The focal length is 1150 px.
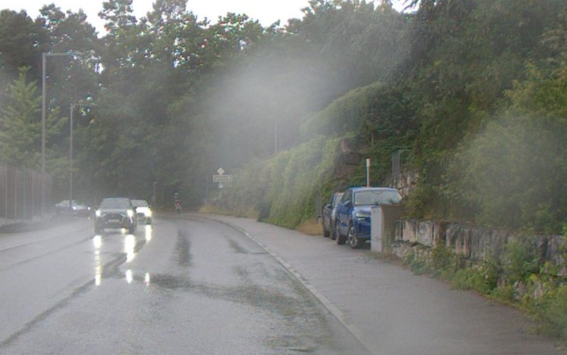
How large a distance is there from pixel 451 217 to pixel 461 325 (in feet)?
33.6

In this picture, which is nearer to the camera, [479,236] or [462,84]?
[479,236]

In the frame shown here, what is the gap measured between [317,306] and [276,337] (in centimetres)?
397

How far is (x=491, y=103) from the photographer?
24.3 metres

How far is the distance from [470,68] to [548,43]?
120 inches

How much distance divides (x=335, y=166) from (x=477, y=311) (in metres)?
30.9

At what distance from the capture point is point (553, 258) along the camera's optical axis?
15404mm

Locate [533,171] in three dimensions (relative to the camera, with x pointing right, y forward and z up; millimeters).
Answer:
(3462, 16515, 78)

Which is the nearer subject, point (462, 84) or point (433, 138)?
point (462, 84)

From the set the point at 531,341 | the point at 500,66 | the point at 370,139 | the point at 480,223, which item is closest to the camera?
the point at 531,341

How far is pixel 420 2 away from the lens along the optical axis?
89.8ft

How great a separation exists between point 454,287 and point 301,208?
3082 centimetres

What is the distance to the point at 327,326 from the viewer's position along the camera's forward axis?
1460 centimetres

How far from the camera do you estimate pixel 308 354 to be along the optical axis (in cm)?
1199

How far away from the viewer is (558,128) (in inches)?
633

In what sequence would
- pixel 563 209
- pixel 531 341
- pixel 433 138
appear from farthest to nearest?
pixel 433 138
pixel 563 209
pixel 531 341

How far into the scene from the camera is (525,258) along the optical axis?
1586cm

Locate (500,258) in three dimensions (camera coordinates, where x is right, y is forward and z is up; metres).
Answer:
(3.22, 17.62, -1.17)

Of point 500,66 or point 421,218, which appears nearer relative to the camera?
point 500,66

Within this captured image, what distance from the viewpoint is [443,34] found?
93.0 ft

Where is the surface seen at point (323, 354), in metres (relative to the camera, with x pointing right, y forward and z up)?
(0.42, 12.07, -1.76)

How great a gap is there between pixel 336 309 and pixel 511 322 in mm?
2998

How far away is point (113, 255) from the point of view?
51.3 meters
